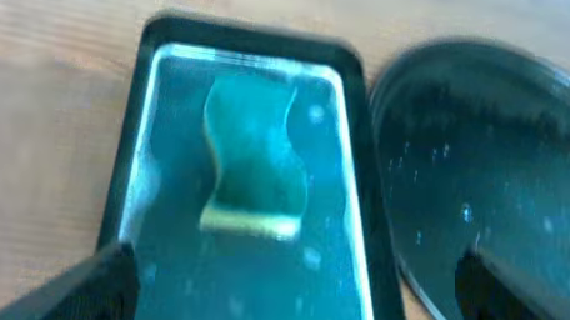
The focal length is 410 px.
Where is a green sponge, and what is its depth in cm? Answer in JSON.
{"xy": [258, 201], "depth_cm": 28.2}
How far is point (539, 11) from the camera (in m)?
0.587
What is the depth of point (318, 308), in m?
0.270
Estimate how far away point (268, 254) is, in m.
0.280
